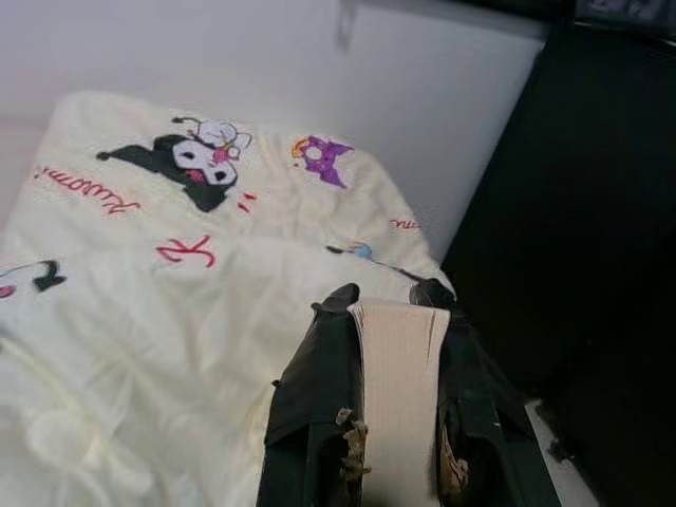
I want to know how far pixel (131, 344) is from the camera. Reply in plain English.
Its depth is about 315 mm.
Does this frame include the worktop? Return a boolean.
false
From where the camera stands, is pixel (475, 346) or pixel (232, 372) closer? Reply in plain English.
Pixel (475, 346) is in front.
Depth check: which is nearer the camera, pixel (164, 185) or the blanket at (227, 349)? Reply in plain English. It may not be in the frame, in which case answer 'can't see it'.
Should be the blanket at (227, 349).
